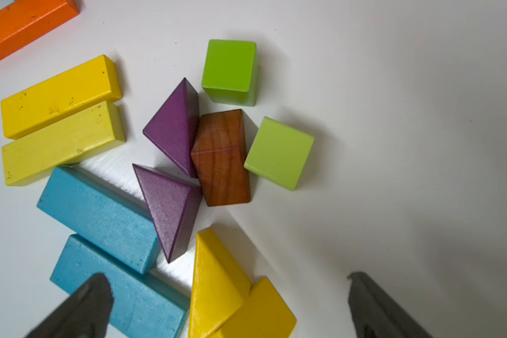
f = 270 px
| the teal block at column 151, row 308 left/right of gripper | left |
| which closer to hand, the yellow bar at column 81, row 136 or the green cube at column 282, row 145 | green cube |
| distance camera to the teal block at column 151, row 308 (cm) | 16 |
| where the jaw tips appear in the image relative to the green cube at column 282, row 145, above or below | below |
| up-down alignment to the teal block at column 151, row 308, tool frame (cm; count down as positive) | 7 |
